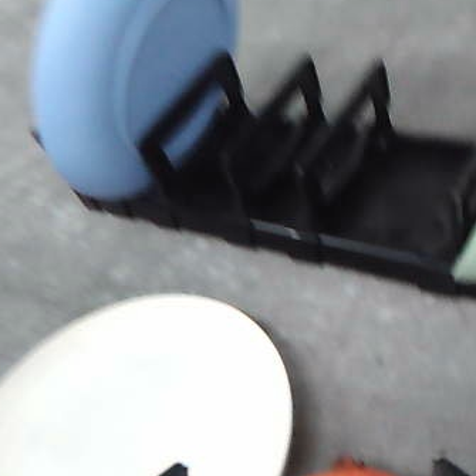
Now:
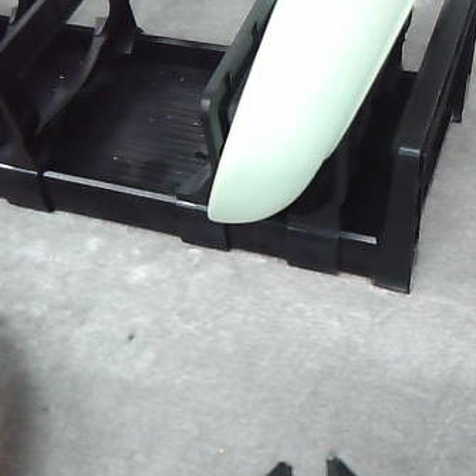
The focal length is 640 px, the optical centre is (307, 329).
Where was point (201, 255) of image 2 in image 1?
[433, 299]
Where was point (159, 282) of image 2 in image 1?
[401, 321]
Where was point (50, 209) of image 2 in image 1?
[319, 261]
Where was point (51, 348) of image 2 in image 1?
[322, 367]
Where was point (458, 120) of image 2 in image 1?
out of view
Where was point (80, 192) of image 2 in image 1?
[345, 251]
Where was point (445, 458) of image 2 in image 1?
out of view
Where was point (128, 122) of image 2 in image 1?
[379, 198]
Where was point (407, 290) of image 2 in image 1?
out of view
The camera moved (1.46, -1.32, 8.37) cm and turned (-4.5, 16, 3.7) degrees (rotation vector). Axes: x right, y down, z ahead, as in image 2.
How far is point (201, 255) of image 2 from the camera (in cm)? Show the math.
Match in image 1: (433, 299)
Lens distortion: small
With the camera's turn undone = (433, 299) rotated by (4.5, -16, -3.7) degrees = (249, 247)
Disparity in x = 249 - 201 = 48 px
Pixels from centre = 249 - 307 = -58 px
Depth = (focal length * move right - pixels from centre * move ahead) / disparity = (640 * 1.46 - (-58) * 8.37) / 48 = (934.4 - (-485.46)) / 48 = 1419.86 / 48 = 29.6 cm
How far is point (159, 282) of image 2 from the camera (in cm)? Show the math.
Match in image 1: (401, 321)
Lens distortion: small
With the camera's turn undone = (401, 321) rotated by (4.5, -16, -3.7) degrees = (219, 270)
Disparity in x = 219 - 159 = 60 px
Pixels from centre = 219 - 307 = -88 px
Depth = (focal length * move right - pixels from centre * move ahead) / disparity = (640 * 1.46 - (-88) * 8.37) / 60 = (934.4 - (-736.56)) / 60 = 1670.96 / 60 = 27.8 cm
